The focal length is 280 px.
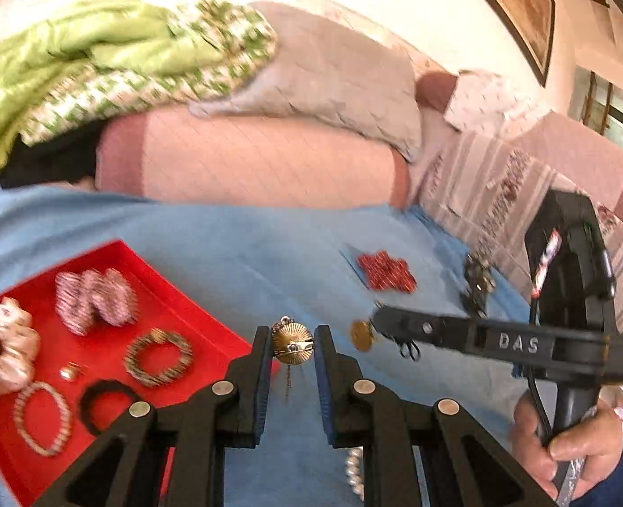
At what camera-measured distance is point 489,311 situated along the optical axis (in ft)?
1.520

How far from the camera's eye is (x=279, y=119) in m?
0.542

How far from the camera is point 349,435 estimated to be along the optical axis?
0.065 meters

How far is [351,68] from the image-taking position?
589 millimetres

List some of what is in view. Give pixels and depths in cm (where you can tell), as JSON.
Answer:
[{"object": "round gold pendant", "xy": [294, 343], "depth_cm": 12.0}, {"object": "gold disc", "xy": [362, 336]}, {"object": "red tray", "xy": [188, 318], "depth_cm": 24.5}]

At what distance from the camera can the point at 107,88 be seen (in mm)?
327

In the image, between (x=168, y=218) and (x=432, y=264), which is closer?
(x=168, y=218)

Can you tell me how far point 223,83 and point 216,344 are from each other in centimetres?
46.8

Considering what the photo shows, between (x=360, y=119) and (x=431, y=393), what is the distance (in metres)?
0.612

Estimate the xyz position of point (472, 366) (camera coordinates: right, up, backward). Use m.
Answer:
(0.230, -0.155, -0.319)

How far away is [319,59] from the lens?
533mm

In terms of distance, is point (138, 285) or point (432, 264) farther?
point (432, 264)

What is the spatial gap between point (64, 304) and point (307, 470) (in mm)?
262

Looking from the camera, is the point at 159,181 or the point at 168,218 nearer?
the point at 168,218

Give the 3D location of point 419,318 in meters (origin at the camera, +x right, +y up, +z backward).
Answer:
(0.066, -0.039, -0.155)

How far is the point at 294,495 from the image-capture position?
14.5 cm

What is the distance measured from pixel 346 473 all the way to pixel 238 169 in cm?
51.9

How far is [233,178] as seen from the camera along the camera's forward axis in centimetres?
51.8
